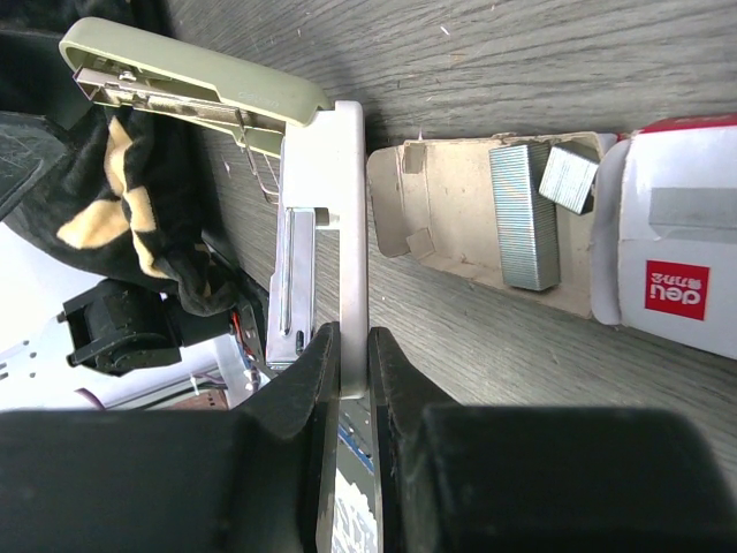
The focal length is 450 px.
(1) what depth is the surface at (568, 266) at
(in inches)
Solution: 4.3 in
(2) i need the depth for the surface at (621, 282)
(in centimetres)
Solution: 8.7 cm
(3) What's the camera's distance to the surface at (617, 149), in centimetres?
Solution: 8.3 cm
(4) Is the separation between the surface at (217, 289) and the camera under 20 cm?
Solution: no
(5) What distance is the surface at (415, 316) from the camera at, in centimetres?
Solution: 18.4 cm
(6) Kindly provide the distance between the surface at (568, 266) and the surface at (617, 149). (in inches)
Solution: 1.3 in
